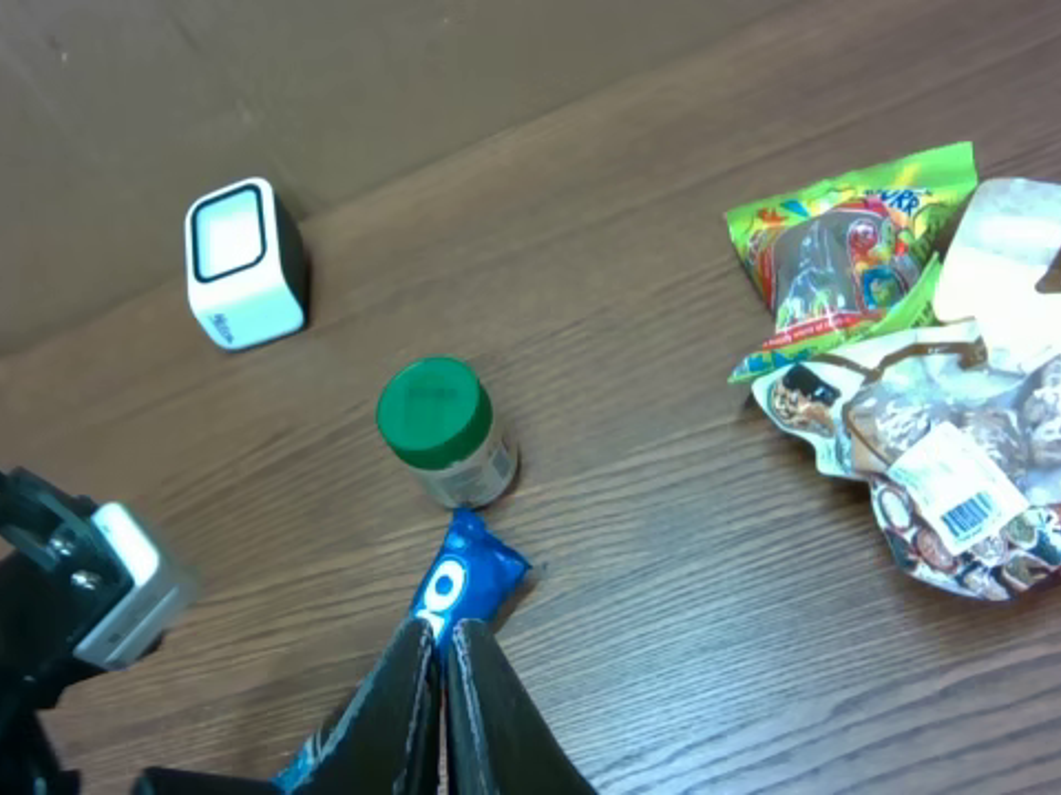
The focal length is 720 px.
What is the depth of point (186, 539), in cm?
54.2
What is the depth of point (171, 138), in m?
0.644
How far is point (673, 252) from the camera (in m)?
0.524
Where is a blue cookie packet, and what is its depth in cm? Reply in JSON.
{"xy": [476, 570], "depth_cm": 40.2}
